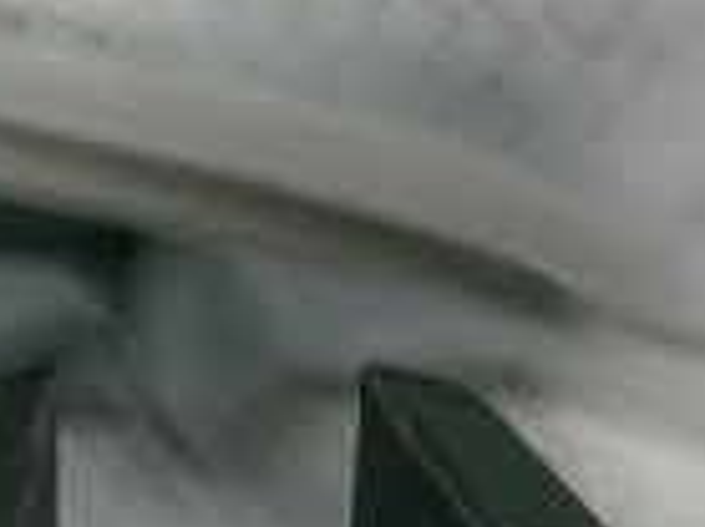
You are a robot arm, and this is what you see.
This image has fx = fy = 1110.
distance from the surface at (2,255) to the surface at (27,433) = 6.7 cm
range to the surface at (144,276) = 14.4 cm
the surface at (103,453) to the surface at (27,433) depth separation = 4.8 cm
the surface at (448,483) vs the surface at (134,347) nearer = the surface at (448,483)
the surface at (2,255) camera distance = 14.6 cm
Euclidean distance the surface at (144,276) to the surface at (448,483) = 7.2 cm
Euclidean distance the surface at (134,347) to the surface at (103,453) = 1.5 cm
